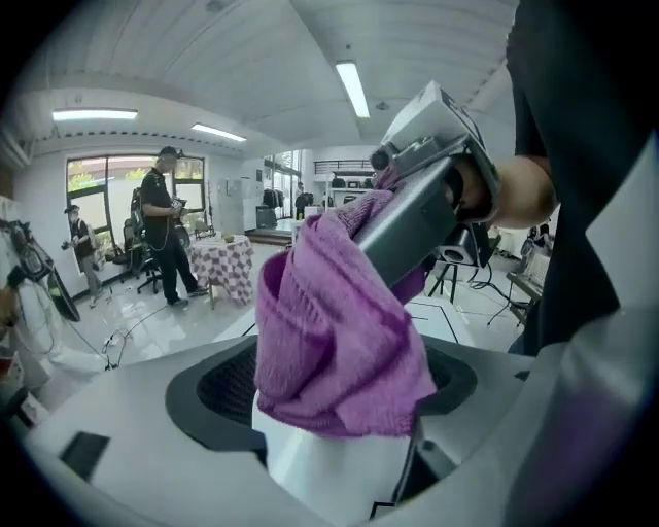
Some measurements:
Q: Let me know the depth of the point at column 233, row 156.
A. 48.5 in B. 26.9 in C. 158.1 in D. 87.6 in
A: C
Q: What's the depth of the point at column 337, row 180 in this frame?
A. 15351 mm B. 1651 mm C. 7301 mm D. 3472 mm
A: D
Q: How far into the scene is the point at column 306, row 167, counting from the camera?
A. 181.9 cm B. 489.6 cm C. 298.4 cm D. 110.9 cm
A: B
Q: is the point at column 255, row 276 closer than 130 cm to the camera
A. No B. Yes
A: A
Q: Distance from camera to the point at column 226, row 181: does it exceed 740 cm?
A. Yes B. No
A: B
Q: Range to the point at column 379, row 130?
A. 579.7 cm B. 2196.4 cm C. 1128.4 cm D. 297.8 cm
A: D
